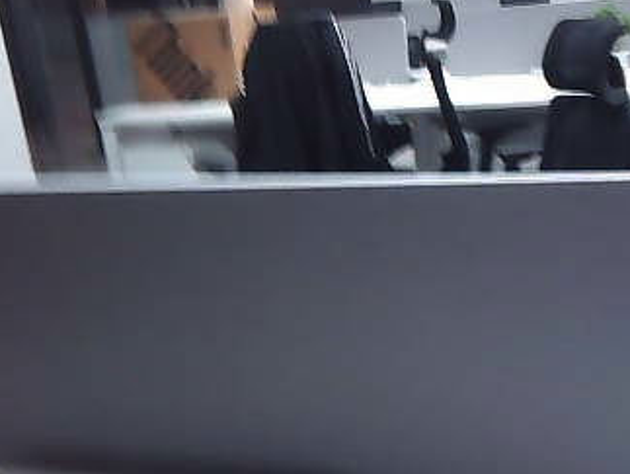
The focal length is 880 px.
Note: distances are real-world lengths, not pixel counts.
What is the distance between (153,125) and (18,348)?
3.551 meters

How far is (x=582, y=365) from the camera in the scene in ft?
2.245

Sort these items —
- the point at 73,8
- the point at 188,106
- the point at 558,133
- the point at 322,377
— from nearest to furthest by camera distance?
1. the point at 322,377
2. the point at 558,133
3. the point at 188,106
4. the point at 73,8

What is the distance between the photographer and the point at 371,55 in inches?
175.99

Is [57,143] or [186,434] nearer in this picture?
[186,434]

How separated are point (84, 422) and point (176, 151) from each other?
349.3cm

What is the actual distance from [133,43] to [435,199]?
419.8 centimetres

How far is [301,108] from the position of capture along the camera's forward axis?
3.251 meters

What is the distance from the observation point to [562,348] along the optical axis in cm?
68.6

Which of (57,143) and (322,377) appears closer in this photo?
(322,377)

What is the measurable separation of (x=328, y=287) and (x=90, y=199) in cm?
23.0

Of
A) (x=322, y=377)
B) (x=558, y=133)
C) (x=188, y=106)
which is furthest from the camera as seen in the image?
(x=188, y=106)

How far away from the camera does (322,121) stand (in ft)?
10.777

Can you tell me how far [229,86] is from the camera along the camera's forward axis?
14.736 feet

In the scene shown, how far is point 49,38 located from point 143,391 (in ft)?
14.101

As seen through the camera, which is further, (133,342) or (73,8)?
(73,8)

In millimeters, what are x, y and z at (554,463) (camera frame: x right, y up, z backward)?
(201, -191, -721)

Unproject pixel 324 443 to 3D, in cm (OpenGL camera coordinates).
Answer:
(0.8, -18.9, -80.5)

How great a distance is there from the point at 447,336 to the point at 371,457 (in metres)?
0.147

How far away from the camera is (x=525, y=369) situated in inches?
27.75

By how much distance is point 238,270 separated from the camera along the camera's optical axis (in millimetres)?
782

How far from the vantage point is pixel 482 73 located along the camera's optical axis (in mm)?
4051

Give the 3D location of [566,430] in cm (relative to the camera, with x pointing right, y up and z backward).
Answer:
(20.7, -15.9, -70.6)
